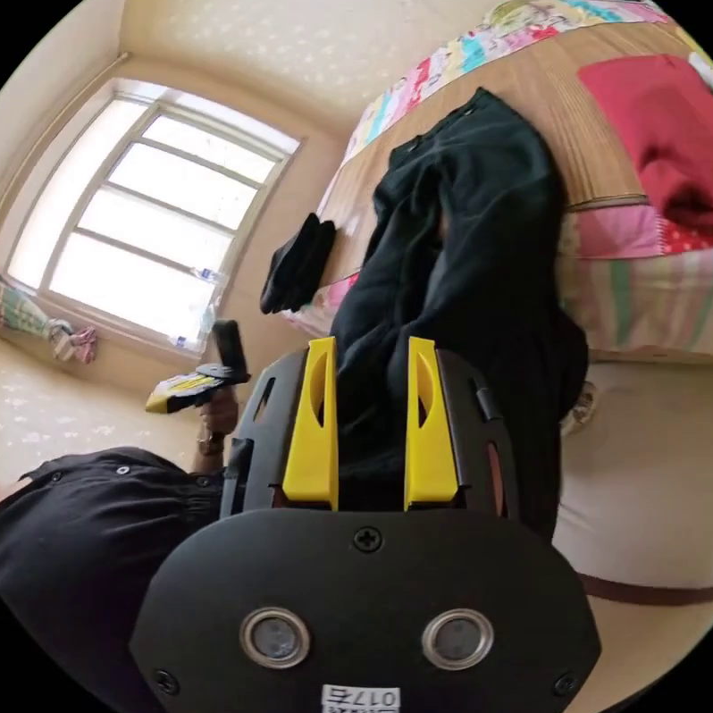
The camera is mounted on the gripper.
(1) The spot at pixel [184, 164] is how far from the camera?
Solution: 4.6 ft
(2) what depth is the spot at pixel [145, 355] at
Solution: 4.4 ft
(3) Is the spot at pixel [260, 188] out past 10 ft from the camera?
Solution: No
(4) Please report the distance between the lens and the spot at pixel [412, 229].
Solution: 1.5 ft
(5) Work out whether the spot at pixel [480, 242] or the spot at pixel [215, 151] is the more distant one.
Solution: The spot at pixel [215, 151]
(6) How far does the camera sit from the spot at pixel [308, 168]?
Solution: 5.6 ft
